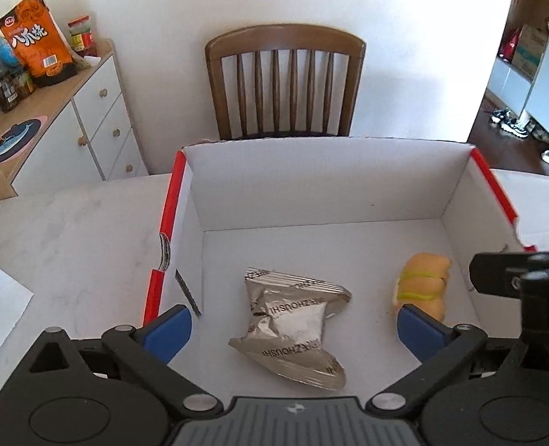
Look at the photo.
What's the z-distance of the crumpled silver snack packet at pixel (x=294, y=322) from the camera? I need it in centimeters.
22.9 centimeters
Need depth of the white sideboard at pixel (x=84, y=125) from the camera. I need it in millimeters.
640 millimeters
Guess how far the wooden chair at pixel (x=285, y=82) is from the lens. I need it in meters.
0.889 meters
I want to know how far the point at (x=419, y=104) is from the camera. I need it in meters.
0.999 meters
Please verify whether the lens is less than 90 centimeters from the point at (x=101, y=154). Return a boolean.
true
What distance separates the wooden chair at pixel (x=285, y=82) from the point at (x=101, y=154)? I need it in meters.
0.555 meters
